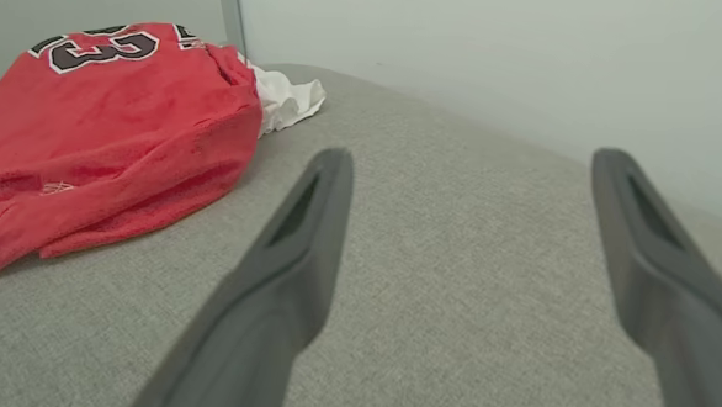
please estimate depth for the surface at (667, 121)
534 millimetres.
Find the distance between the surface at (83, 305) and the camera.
351 millimetres.
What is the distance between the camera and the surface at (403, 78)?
790 millimetres.
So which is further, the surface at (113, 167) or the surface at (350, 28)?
The surface at (350, 28).
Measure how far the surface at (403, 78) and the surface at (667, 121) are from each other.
360 millimetres.
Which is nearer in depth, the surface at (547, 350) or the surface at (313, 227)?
The surface at (313, 227).
